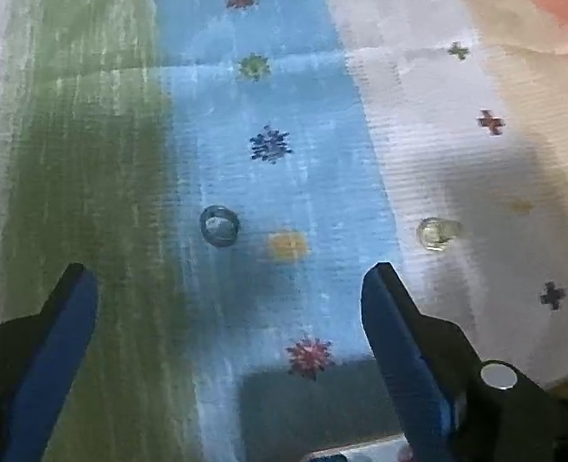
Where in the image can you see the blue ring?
(220, 225)

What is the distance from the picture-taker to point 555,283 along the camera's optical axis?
268 mm

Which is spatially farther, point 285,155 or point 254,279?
point 285,155

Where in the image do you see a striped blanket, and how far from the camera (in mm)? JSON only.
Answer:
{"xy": [470, 64], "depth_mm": 323}

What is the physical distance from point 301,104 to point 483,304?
0.154 m

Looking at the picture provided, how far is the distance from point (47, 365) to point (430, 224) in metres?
0.225

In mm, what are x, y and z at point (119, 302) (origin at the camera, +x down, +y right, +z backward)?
(35, -76, -232)

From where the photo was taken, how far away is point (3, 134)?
255mm

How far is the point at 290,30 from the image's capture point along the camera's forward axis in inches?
12.46

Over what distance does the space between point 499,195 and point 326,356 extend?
0.461 ft

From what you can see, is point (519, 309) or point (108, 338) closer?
point (108, 338)

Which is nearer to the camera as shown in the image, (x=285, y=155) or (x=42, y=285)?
(x=42, y=285)

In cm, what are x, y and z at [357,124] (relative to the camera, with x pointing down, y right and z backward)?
(-6.1, 4.3, -29.2)

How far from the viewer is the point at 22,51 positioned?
11.06 inches

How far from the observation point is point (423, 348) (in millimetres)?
92

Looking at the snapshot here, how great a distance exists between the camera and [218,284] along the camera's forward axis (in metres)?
0.246

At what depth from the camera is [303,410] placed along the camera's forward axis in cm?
22.7

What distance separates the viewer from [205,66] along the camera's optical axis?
0.298 m

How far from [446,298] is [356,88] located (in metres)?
0.136
